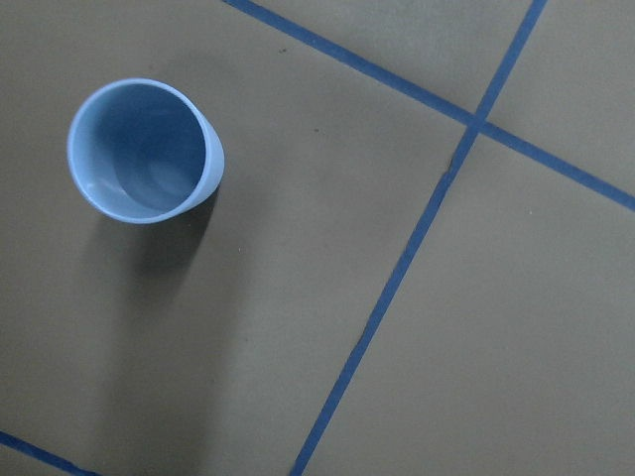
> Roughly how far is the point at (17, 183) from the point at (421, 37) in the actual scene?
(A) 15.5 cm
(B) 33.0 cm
B
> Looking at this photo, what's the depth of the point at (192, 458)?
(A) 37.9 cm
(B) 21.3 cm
A
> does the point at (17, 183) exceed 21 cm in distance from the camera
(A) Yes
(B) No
A
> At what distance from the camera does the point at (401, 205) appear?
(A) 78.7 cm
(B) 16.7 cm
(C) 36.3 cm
C
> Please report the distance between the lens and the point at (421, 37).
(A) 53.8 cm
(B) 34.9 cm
B
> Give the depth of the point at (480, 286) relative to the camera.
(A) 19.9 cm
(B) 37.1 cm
B
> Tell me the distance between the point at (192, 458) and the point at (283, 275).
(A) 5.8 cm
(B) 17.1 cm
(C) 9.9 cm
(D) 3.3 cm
B
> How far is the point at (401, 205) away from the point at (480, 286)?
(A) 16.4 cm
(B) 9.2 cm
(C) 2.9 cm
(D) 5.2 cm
B
